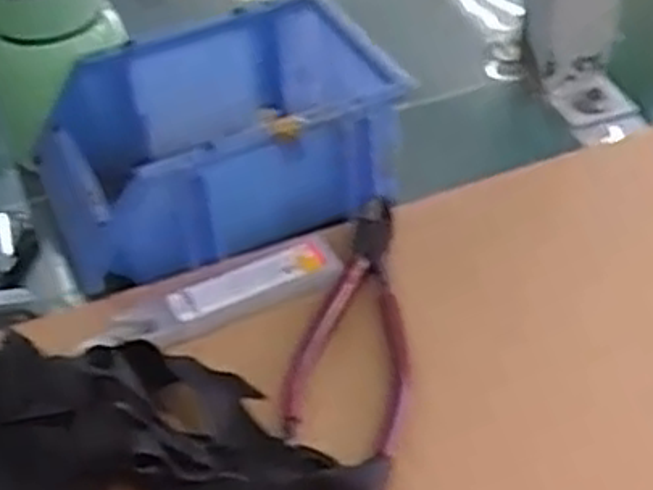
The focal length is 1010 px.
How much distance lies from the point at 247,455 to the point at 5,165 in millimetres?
282

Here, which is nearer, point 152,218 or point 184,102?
point 152,218

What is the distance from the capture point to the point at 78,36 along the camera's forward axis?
54.6 centimetres

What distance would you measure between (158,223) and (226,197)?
0.035 metres

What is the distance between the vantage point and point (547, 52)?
2.003 ft

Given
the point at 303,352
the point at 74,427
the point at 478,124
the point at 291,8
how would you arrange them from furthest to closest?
the point at 478,124 → the point at 291,8 → the point at 303,352 → the point at 74,427

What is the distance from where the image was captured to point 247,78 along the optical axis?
1.899 ft

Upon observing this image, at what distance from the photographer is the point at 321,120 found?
48.3 centimetres

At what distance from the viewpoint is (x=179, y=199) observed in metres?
0.469

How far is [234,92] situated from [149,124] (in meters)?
0.053

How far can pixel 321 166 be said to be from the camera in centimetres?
48.8

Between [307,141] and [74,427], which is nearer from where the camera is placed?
[74,427]

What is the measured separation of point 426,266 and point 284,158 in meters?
0.086

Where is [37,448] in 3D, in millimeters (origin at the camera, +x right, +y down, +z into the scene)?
(-114, 80, 390)

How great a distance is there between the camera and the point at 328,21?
1.857 ft

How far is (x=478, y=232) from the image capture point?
0.480 meters

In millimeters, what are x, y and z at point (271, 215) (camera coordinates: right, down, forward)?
(-27, -15, 498)

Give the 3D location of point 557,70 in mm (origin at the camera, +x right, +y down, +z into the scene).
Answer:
(139, -106, 617)

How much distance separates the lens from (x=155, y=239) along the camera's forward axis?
1.592 ft

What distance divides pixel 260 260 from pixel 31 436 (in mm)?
139

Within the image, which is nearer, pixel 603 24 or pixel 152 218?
pixel 152 218

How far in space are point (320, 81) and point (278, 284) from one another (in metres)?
0.178

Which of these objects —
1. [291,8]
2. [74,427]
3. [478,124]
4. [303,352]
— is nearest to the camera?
[74,427]
